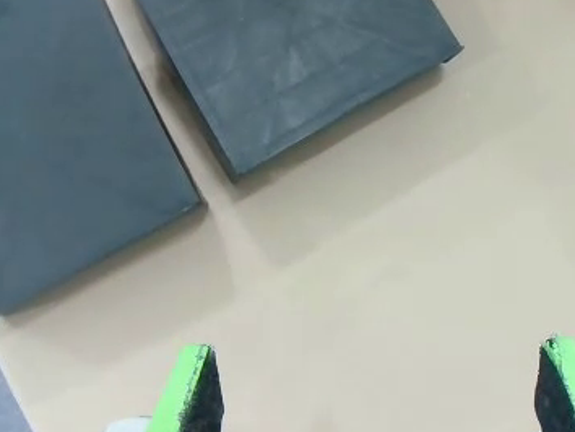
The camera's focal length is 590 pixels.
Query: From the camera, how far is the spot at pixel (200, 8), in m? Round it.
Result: 0.44 meters
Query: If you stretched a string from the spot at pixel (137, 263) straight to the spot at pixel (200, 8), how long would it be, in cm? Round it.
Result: 22 centimeters
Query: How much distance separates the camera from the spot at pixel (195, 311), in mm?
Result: 480 millimeters
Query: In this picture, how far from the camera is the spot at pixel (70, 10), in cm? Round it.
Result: 43 centimeters
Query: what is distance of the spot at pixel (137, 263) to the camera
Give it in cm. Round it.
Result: 49 centimeters
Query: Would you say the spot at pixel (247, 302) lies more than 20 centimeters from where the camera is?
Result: Yes
